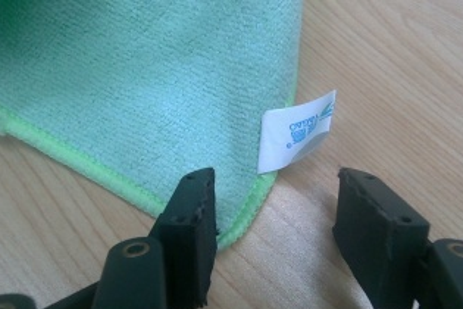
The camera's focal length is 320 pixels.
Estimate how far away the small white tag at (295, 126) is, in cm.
10.9
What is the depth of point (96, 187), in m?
0.118
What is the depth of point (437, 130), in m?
0.125
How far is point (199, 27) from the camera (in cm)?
11.0
